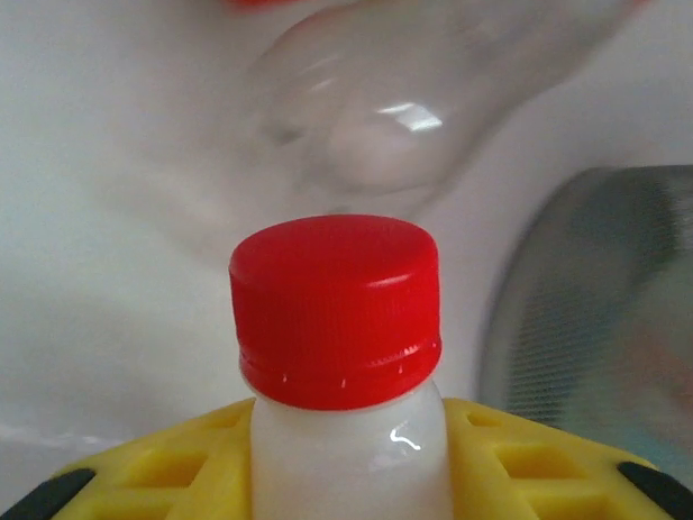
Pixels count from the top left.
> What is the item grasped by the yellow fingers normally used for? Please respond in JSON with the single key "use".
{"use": "holding liquids"}
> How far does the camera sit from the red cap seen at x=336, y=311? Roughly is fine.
about 6 cm
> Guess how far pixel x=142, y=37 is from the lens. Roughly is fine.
about 11 cm
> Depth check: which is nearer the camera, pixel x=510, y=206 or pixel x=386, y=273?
pixel x=386, y=273
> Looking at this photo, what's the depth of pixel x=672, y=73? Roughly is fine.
about 30 cm
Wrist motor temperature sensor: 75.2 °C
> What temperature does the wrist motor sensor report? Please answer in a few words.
75.2 °C
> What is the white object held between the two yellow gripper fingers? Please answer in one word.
Bottle
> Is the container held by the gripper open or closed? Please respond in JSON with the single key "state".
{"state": "closed"}
